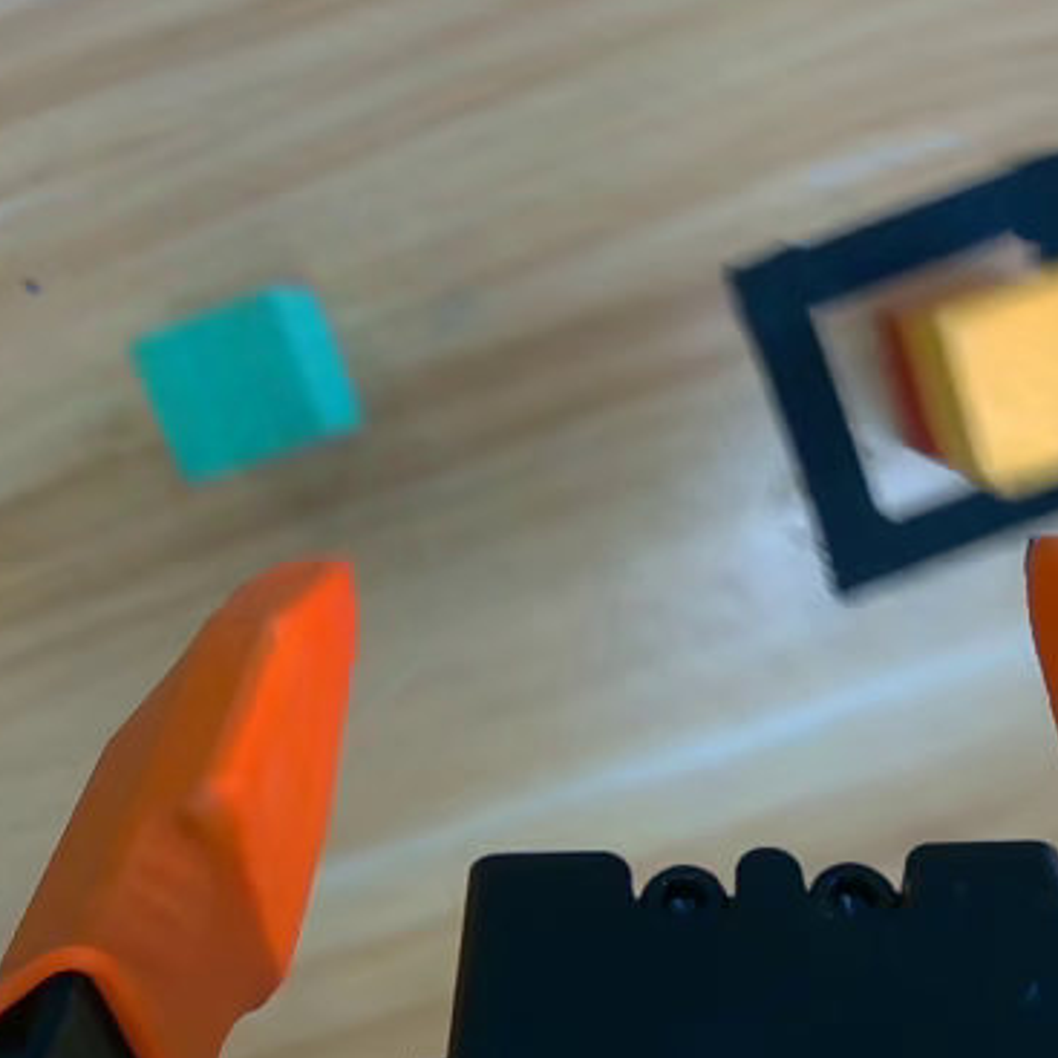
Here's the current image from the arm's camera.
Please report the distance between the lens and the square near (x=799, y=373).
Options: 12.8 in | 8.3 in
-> 12.8 in
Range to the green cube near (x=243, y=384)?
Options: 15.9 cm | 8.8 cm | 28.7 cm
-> 28.7 cm
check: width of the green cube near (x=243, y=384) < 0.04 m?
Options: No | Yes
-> No
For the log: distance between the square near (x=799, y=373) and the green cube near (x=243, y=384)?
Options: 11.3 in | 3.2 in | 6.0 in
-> 6.0 in
